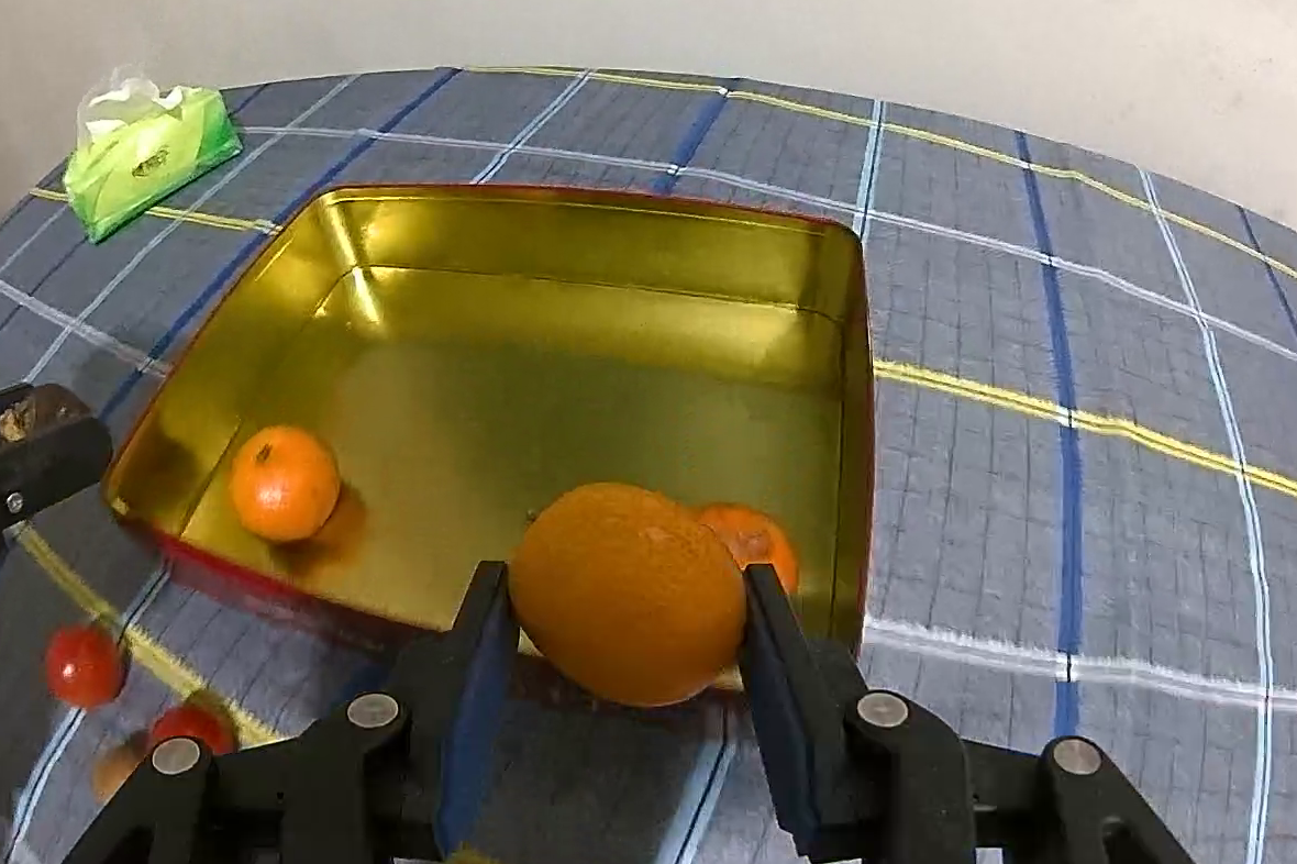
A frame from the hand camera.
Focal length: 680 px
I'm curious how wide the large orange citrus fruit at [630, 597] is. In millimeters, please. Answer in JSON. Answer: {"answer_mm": 39}
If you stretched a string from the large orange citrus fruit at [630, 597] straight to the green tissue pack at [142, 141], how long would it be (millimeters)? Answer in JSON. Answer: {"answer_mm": 474}
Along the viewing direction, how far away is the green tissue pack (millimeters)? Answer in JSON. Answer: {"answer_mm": 356}
